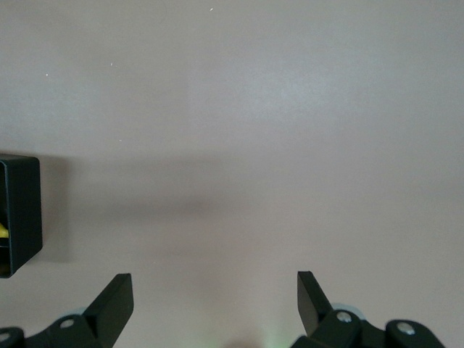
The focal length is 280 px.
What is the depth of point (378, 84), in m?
0.57
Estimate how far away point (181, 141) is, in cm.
60.0
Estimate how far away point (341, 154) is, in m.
0.60
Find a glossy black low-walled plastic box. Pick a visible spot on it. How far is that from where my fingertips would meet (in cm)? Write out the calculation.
Where the fingertips would meet: pixel (215, 277), depth ≈ 16.4 cm
Glossy black low-walled plastic box: pixel (19, 170), depth ≈ 54.9 cm
Ahead = object depth − fingertip depth = 54.9 − 16.4 = 38.5 cm
Right of the fingertips ≈ -41.2 cm
Down from the fingertips ≈ -6.8 cm
Straight-line distance = √(ahead² + right² + down²) = √(38.5² + (-41.2)² + (-6.8)²) = 56.8 cm
